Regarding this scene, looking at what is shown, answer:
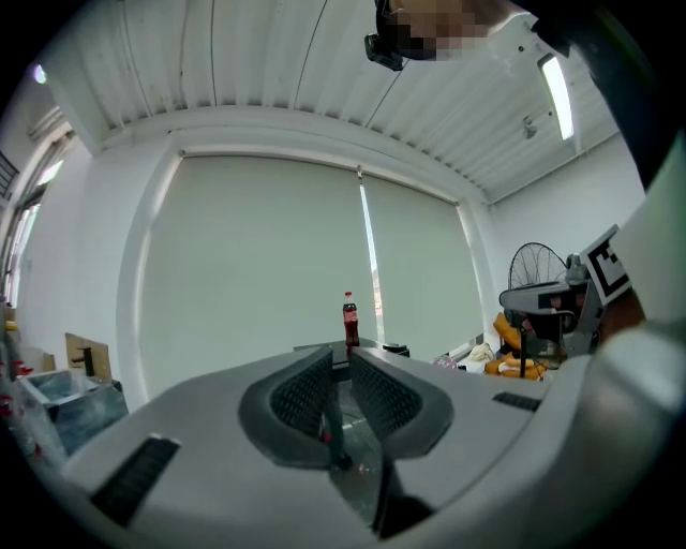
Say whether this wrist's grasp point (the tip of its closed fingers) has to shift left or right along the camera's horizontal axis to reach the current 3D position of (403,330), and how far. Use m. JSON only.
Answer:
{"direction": "right", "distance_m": 0.489}

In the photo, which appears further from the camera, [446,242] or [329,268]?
[446,242]

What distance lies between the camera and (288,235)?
107.7 centimetres

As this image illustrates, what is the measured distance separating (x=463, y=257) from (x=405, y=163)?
1.412 m

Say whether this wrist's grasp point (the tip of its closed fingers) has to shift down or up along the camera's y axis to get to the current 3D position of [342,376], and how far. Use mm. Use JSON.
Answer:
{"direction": "down", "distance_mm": 255}

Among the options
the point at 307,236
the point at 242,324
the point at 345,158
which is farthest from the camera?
the point at 345,158

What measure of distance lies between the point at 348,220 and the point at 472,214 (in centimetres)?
210.1

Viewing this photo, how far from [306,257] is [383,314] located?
2.362ft

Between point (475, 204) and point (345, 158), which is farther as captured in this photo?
point (475, 204)

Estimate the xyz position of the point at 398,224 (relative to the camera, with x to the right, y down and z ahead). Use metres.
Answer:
(0.534, -0.470, 1.500)

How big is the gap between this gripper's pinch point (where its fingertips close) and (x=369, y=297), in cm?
111.4

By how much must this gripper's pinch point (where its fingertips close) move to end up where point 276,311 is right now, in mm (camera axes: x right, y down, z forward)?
(-426, 188, 831)

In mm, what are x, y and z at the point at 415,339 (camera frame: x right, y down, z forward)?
(622, 580, 1274)

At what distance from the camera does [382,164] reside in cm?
148.1

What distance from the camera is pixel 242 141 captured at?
3.218 feet

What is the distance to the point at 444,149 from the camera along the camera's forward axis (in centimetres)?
158.3

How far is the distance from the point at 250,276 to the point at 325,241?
0.568m

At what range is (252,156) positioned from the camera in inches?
43.21

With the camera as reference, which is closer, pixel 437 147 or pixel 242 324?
pixel 242 324

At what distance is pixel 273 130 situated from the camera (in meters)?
1.014

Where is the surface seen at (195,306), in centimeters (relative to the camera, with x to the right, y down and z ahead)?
(-89.2, 20.3, 76.2)

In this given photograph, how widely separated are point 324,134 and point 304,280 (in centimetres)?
129.4

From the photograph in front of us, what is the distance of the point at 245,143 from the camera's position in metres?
1.004

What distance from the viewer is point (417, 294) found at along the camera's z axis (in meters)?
1.391

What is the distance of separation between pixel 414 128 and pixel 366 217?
4.024ft

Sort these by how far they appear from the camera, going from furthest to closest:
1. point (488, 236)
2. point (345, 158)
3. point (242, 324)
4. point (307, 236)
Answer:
point (488, 236), point (345, 158), point (307, 236), point (242, 324)

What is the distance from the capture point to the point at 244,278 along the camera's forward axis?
0.913 m
